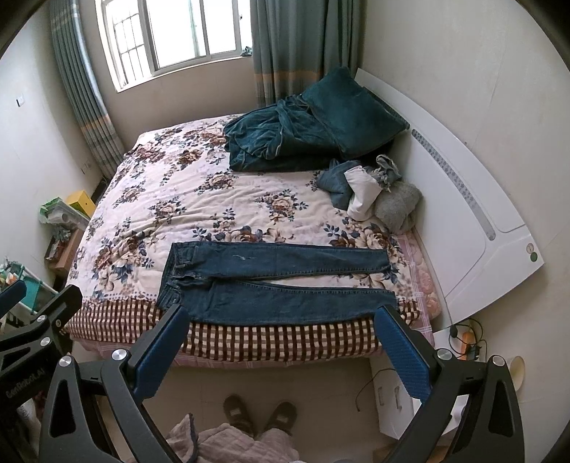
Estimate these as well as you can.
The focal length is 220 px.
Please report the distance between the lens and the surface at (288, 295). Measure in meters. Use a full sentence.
Seen from the camera, the surface at (288, 295) lies at a depth of 0.781m.
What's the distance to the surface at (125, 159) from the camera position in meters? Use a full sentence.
The estimated depth of the surface at (125, 159) from the camera is 1.446m.
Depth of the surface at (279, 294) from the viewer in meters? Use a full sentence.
The distance between the camera and the surface at (279, 294) comes out to 0.785m.
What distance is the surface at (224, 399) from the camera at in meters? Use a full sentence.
Measured from the camera, the surface at (224, 399) is 0.889m away.
